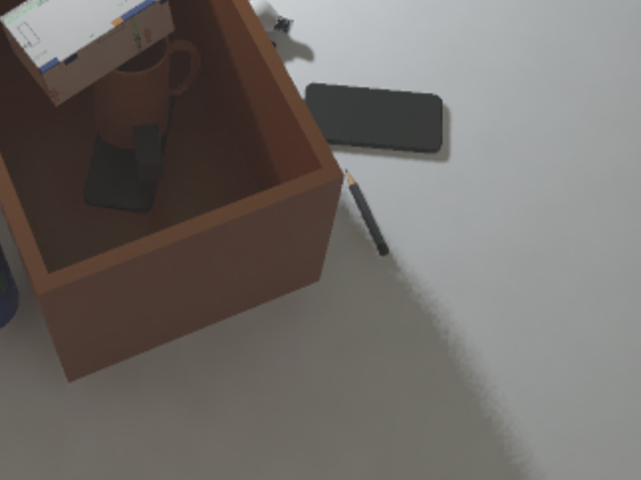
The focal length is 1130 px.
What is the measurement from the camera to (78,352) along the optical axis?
0.985m

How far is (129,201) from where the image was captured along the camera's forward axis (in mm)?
1114

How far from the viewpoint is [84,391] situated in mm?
1041

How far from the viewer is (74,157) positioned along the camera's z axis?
3.731ft

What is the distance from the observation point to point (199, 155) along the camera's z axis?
115.2 centimetres

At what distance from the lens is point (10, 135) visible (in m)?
1.141

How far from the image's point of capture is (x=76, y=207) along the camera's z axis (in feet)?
3.656

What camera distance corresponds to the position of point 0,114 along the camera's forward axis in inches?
45.29

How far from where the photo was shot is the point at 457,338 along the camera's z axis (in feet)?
3.607
